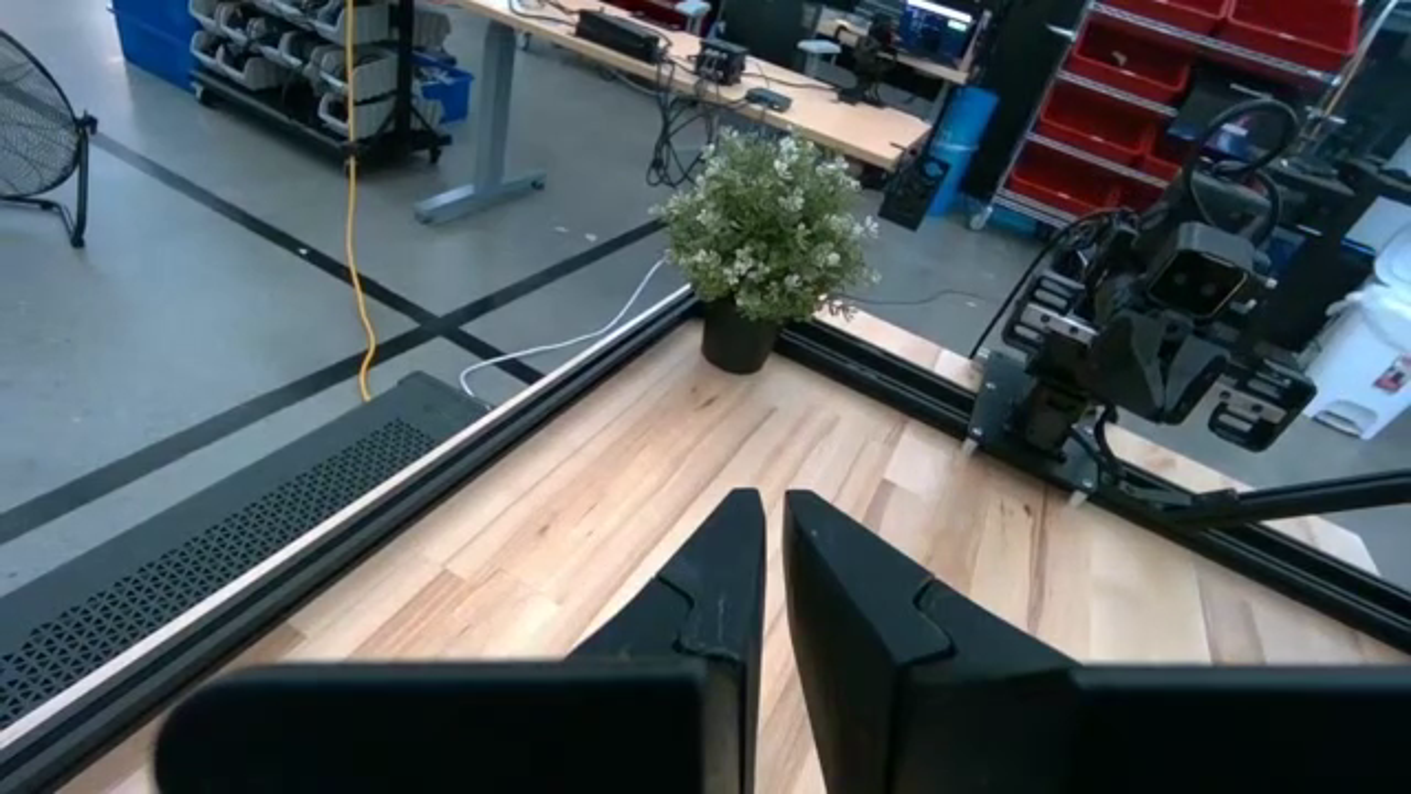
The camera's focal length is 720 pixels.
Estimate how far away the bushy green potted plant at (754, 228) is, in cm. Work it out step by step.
Physical size ~ 16.5 cm
Endpoints: (706, 154), (811, 315)
Apparent size = sqrt((811 - 706)**2 + (315 - 154)**2) = 192 px
Depth = focal length * physical size / apparent size = 720 * 16.5 / 192 = 61.9 cm
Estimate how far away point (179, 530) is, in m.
0.593
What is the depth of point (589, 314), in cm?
238.7
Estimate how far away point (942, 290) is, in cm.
332.4
